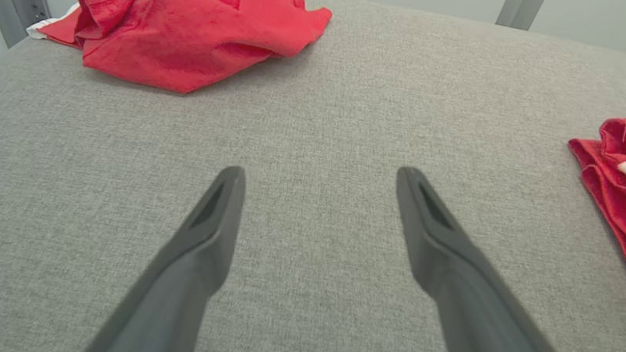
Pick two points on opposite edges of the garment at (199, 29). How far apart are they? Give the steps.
Physical span ~ 23.5 cm
Edge pixels: (62, 43), (330, 17)
Apparent span = sqrt((330 - 62)**2 + (43 - 17)**2) = 269 px
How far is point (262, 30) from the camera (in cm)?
25.2
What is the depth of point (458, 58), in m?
0.355
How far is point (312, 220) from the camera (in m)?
0.204
